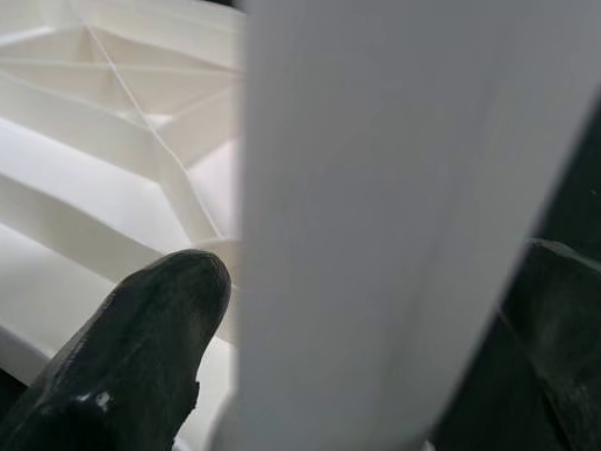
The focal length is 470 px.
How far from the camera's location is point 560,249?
0.083 m

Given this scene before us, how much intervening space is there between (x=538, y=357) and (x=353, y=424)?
0.093 ft

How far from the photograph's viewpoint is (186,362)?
67 mm

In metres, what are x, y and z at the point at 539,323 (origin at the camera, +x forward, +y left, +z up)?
(0.065, -0.034, -0.014)

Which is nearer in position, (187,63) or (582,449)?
(582,449)

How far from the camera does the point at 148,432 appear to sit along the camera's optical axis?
0.059m

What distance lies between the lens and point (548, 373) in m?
0.066

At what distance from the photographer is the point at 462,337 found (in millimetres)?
62

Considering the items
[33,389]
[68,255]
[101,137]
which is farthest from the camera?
[101,137]

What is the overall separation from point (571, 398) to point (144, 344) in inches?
2.35

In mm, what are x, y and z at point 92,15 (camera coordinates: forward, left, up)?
(342, 151, 152)

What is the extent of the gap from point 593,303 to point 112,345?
0.069 metres

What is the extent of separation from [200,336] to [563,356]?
0.052 meters

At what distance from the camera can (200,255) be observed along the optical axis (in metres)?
0.087

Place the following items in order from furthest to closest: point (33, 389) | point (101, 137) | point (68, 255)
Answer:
1. point (101, 137)
2. point (68, 255)
3. point (33, 389)

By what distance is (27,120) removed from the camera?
266mm

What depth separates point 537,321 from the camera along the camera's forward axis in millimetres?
65

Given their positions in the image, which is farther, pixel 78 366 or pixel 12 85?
pixel 12 85

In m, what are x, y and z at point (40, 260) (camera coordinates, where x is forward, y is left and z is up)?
(0.181, 0.098, -0.013)

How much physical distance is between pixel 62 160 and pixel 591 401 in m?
0.252

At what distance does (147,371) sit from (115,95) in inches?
10.33

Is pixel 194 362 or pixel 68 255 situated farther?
pixel 68 255

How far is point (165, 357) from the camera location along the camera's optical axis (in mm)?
65
